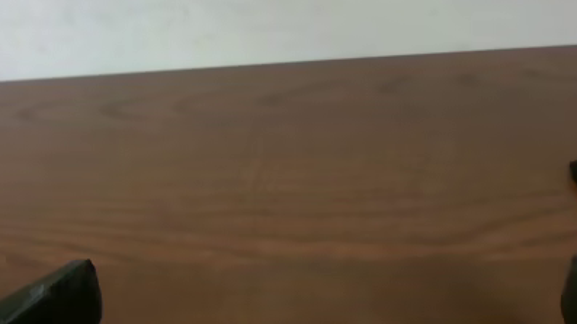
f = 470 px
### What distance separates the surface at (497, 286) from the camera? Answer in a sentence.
From the viewpoint of this photo, the surface at (497, 286) is 11.3 in away.

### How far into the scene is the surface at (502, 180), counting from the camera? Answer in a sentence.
The surface at (502, 180) sits 14.3 in from the camera.

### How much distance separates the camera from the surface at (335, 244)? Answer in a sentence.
The camera is separated from the surface at (335, 244) by 13.4 in.

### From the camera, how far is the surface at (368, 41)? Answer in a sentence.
The surface at (368, 41) has a depth from the camera of 22.8 in.

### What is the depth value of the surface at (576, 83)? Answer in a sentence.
Along the camera's viewing axis, the surface at (576, 83) is 18.4 in out.

